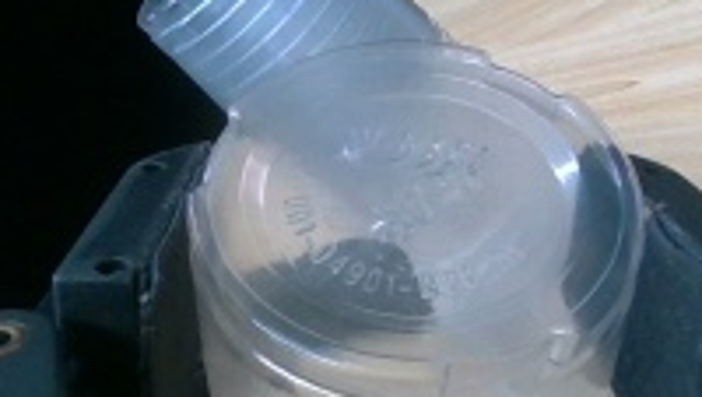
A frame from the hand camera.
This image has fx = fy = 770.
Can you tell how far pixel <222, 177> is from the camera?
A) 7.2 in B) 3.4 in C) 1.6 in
B
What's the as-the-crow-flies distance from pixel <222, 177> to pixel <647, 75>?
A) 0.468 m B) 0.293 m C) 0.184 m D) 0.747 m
B
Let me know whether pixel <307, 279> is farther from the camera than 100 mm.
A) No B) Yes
A
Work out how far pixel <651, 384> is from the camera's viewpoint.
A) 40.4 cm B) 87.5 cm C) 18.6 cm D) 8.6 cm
D
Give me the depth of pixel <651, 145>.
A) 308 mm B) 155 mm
A
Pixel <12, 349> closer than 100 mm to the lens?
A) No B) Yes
B
